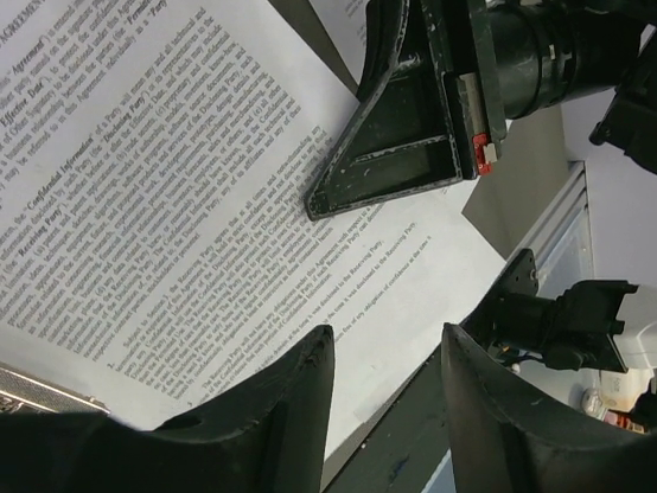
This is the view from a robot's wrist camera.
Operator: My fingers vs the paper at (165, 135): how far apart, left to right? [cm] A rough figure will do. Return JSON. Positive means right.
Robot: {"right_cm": -10}
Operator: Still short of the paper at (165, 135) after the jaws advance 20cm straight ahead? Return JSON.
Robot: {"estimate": false}
